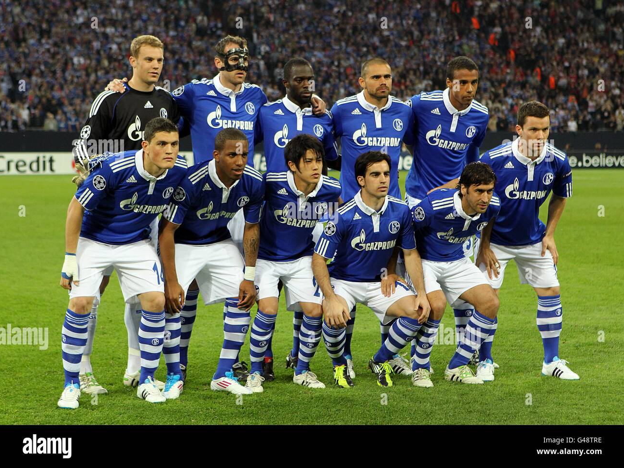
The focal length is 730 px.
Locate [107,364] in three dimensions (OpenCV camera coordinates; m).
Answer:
(-1.72, 1.10, 6.13)

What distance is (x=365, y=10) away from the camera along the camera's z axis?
1320 inches

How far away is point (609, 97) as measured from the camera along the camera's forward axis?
1197 inches

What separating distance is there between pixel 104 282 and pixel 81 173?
34.4 inches

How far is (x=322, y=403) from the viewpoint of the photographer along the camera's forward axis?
199 inches

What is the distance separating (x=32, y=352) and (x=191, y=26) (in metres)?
27.2

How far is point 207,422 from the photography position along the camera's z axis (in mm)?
4660

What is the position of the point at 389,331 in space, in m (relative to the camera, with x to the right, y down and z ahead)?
(0.60, 0.75, 5.60)

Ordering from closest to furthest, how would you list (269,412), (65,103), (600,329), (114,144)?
1. (269,412)
2. (114,144)
3. (600,329)
4. (65,103)

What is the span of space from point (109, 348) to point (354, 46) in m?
27.7

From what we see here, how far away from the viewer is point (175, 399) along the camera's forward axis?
16.9 feet

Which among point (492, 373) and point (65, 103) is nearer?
point (492, 373)

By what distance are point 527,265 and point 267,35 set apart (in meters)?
27.4

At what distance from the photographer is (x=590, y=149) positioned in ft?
87.3

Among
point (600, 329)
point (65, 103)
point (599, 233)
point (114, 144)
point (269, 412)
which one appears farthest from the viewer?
point (65, 103)

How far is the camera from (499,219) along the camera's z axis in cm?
590

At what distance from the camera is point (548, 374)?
5.72 meters

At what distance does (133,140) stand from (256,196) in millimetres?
1105

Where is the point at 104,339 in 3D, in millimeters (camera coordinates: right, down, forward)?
(-1991, 1010, 6950)

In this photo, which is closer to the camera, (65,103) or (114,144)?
(114,144)

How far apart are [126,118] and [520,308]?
487cm

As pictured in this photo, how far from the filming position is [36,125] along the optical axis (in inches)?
979
